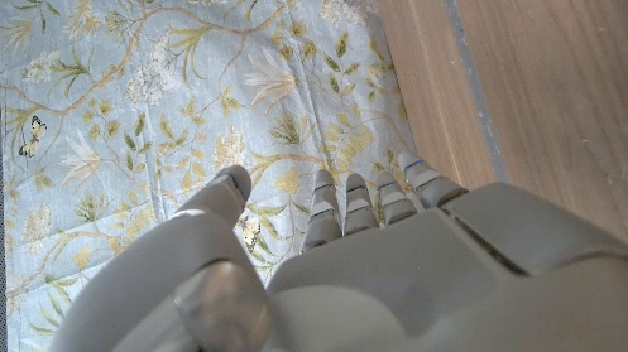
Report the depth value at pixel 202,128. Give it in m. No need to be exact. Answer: 0.54
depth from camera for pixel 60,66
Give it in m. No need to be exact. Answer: 0.64
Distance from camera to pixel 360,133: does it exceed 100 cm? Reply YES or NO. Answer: NO.
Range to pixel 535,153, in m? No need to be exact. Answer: 0.19
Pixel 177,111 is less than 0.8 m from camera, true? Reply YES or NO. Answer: YES.
